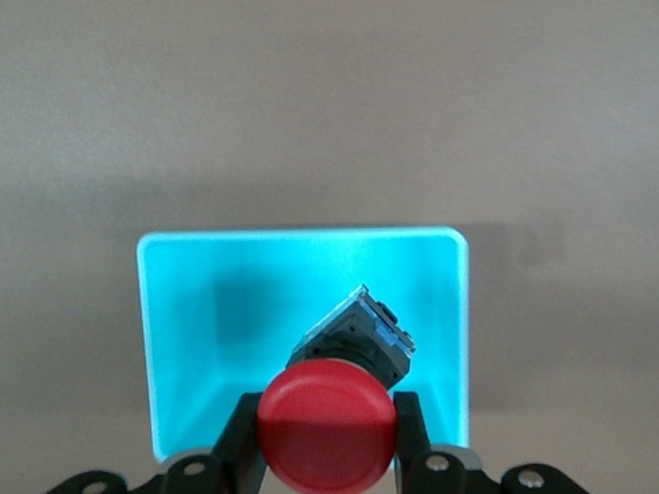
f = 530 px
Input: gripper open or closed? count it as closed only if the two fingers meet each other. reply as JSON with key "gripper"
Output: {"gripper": "open"}
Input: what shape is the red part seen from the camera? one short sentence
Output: The red part looks round.
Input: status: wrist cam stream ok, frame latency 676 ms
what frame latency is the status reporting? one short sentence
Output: The reported frame latency is 676 ms.
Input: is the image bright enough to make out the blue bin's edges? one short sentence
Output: Yes, the lighting is good enough to see the bin's edges clearly.
Input: How far is the tray at [195, 314] from me, looking through this camera?
Output: 285 mm
